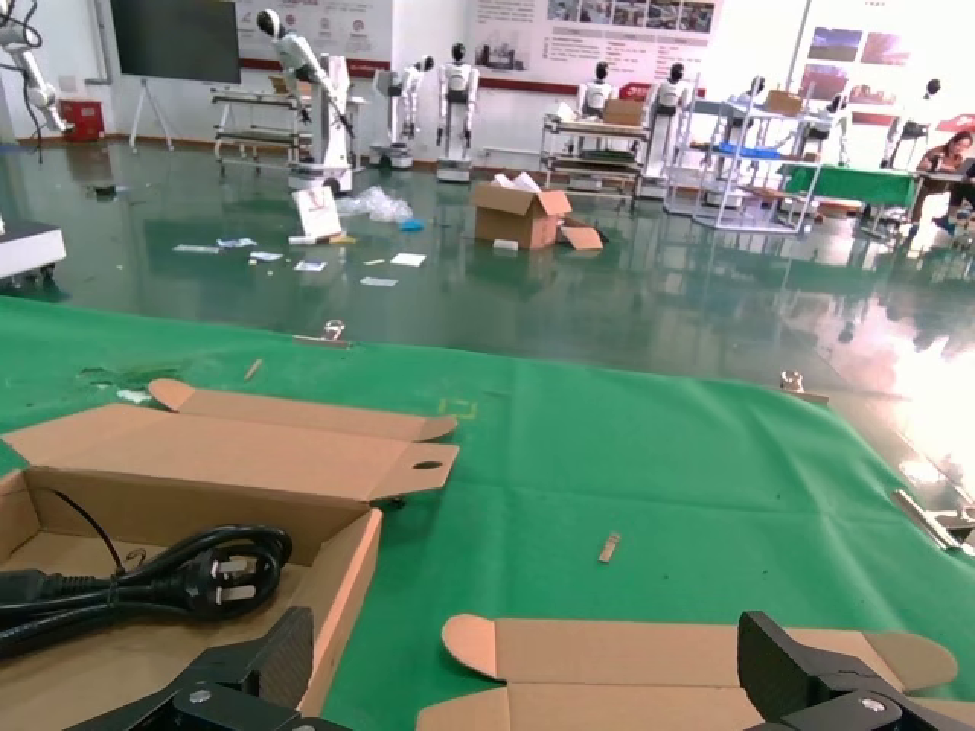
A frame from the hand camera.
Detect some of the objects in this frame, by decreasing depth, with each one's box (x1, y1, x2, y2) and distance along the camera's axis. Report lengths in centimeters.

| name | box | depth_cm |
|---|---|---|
| white humanoid robot | [370, 55, 434, 169] | 573.2 |
| white humanoid robot | [437, 43, 480, 183] | 557.9 |
| white humanoid robot | [568, 61, 619, 192] | 544.1 |
| red box | [59, 101, 105, 142] | 542.6 |
| black display screen | [111, 0, 241, 84] | 537.0 |
| white humanoid robot | [643, 62, 689, 198] | 529.5 |
| white humanoid robot | [705, 76, 766, 209] | 516.6 |
| white humanoid robot | [257, 9, 353, 193] | 512.9 |
| white humanoid robot | [775, 94, 852, 166] | 489.6 |
| white humanoid robot | [881, 79, 941, 168] | 483.0 |
| clear plastic bag | [337, 186, 413, 224] | 475.3 |
| open cardboard box | [472, 181, 602, 250] | 404.2 |
| white paper sheet | [390, 253, 427, 267] | 370.6 |
| open cardboard box | [0, 381, 457, 729] | 39.4 |
| black power cable | [0, 490, 292, 659] | 34.4 |
| open cardboard box | [417, 615, 975, 731] | 34.0 |

